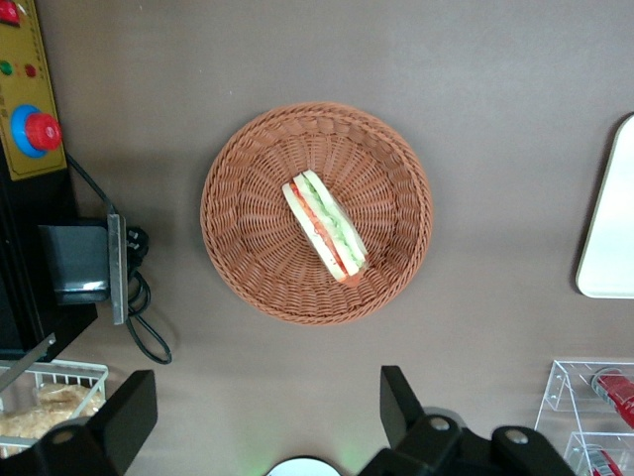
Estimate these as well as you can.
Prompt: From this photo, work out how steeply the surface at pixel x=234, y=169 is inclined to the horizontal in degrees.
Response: approximately 61 degrees

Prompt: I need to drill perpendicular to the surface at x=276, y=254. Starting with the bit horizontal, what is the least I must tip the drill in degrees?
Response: approximately 88 degrees

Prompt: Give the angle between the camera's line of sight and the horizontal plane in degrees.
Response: approximately 71 degrees

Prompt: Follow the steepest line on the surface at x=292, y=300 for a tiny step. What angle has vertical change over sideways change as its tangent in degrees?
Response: approximately 55 degrees

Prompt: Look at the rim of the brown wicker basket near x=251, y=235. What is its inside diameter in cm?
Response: approximately 28 cm

